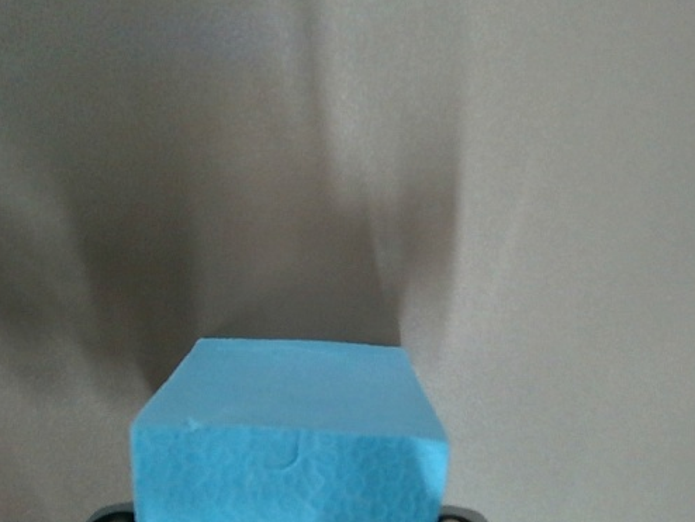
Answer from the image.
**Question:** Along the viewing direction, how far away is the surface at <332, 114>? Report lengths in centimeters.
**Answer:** 13

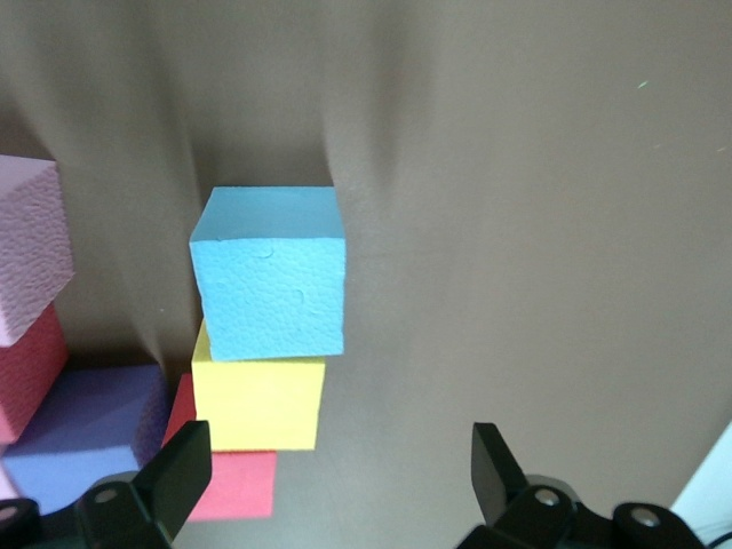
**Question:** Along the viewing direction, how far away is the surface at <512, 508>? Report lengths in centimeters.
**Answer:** 10

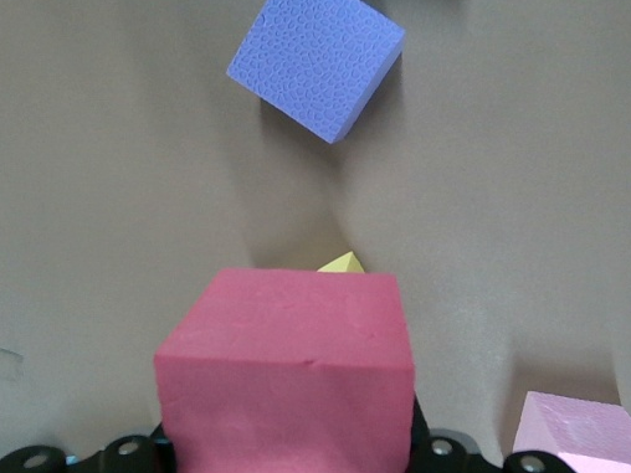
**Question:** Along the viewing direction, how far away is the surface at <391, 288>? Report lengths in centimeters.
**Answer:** 15

